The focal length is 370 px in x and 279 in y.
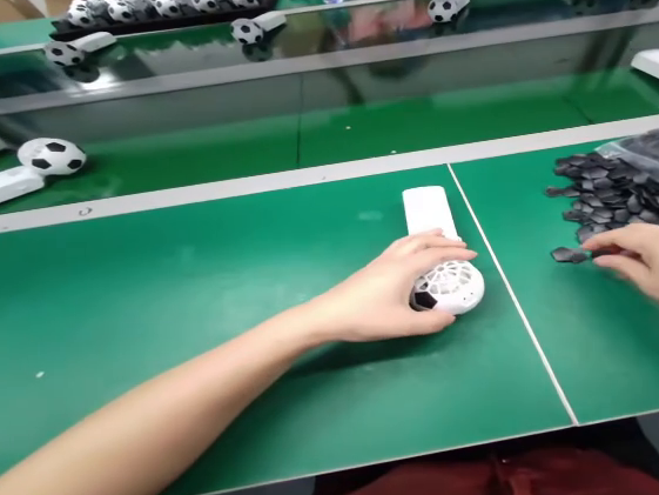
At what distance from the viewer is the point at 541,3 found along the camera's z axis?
76.8 cm

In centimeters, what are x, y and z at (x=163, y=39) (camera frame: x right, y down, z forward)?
(-43.0, -73.2, 100.6)

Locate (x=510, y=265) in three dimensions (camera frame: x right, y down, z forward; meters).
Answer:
(0.169, 0.024, 0.321)

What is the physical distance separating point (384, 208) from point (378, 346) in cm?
18.9

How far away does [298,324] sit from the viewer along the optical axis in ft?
0.833

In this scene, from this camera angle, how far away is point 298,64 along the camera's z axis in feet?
4.383

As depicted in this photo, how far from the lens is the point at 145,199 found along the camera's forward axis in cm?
49.8

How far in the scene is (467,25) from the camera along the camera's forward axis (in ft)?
2.969

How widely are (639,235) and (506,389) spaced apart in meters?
0.185

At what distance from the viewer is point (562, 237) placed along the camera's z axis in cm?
32.1

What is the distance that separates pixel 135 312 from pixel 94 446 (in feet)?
0.664

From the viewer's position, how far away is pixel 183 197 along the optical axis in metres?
0.481

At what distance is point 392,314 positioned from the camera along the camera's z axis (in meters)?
0.251

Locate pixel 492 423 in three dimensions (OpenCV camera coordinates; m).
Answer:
(0.121, 0.171, 0.270)

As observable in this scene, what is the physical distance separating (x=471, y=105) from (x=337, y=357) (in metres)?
1.293

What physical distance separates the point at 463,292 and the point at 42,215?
1.725 feet

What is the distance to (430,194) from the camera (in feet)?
1.196
